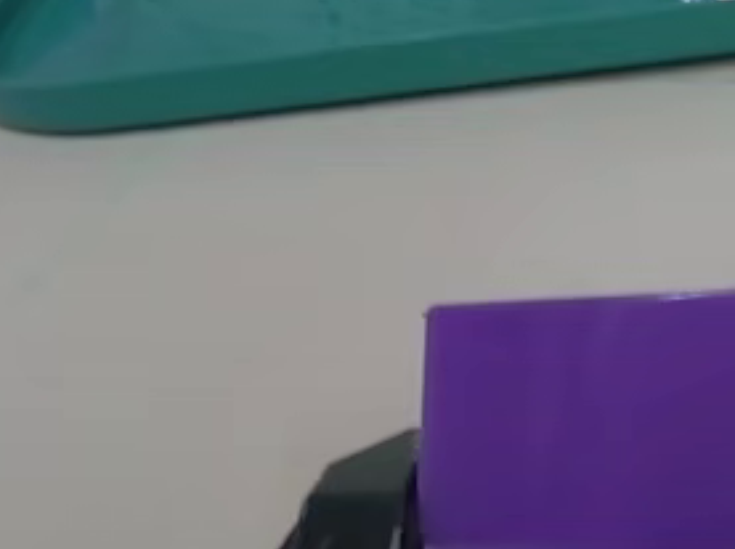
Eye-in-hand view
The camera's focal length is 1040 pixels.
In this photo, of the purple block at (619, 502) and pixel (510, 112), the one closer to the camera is the purple block at (619, 502).
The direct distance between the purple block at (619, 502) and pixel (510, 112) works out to 0.143 m.
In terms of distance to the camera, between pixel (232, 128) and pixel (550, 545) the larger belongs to pixel (232, 128).
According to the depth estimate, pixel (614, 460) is 0.074 m from the camera.
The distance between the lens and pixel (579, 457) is 0.075 m.
